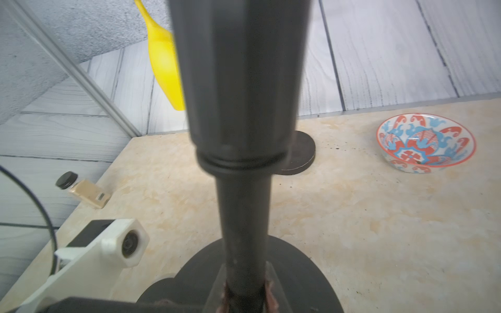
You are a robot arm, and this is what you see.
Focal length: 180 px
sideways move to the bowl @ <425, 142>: Right: 32 cm.
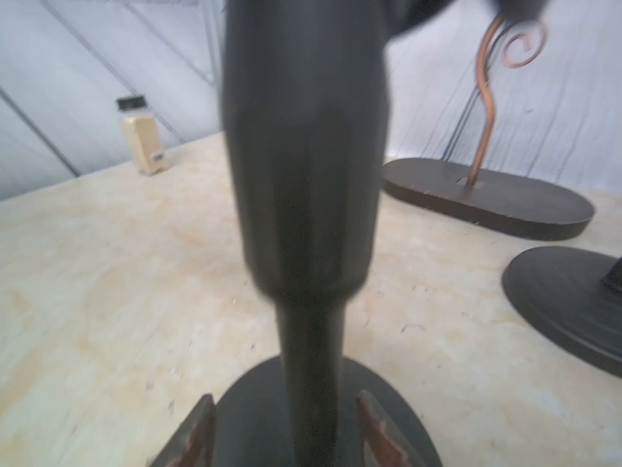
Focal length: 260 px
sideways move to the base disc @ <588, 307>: Right: 20 cm.
